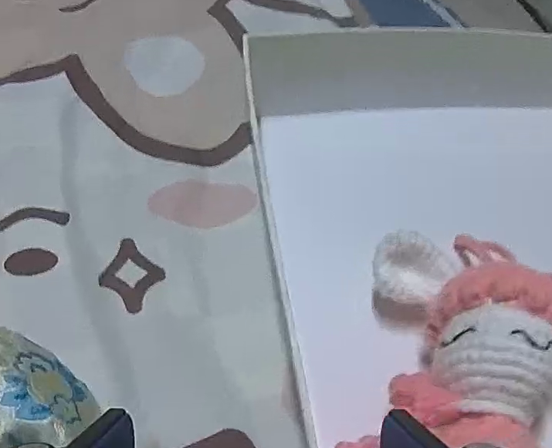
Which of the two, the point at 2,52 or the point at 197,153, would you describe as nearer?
the point at 197,153

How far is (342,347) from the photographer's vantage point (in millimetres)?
208

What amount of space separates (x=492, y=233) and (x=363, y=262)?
0.211ft

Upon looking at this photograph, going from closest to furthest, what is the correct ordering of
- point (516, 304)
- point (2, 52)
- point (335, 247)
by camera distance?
point (516, 304) → point (335, 247) → point (2, 52)

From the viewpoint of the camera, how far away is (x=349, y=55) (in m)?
0.272

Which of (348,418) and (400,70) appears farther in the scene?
(400,70)

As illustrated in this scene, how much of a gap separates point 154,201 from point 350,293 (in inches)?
3.78

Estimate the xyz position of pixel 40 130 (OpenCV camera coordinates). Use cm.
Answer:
(-12.2, -5.1, 28.3)

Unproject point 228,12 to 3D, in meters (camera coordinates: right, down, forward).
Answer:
(-0.030, -0.136, 0.351)

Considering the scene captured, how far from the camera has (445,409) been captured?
0.520 ft

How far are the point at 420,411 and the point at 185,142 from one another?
176 millimetres

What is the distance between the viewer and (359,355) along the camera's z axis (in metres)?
0.206

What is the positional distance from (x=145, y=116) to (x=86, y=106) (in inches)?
1.38

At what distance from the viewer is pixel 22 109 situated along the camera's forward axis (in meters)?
0.294

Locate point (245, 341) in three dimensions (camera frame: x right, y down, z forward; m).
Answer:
(-0.011, 0.044, 0.211)

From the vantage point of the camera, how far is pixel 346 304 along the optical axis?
0.722 feet

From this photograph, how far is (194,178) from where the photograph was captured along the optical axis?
0.265m

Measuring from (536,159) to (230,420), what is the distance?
8.10 inches

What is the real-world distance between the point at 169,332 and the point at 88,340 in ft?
0.104

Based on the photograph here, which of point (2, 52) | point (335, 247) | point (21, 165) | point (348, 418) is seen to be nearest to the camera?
point (348, 418)

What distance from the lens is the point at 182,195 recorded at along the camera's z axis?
25.8 centimetres

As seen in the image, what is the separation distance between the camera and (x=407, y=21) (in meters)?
0.361

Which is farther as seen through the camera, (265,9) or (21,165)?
(265,9)
